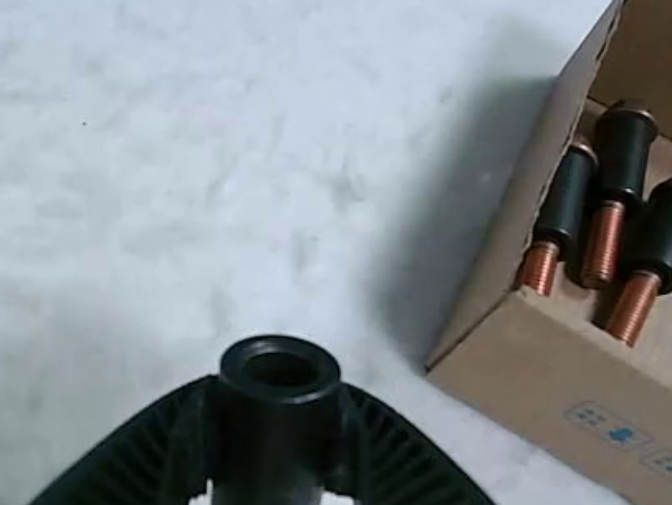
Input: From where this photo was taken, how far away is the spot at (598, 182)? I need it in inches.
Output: 9.7 in
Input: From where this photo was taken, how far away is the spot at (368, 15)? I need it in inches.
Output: 11.5 in
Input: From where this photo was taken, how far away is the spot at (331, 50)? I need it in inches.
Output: 10.9 in
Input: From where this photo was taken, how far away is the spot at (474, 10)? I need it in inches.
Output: 12.2 in
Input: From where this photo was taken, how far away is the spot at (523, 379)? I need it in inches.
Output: 7.4 in
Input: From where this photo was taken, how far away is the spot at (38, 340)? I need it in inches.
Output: 7.7 in
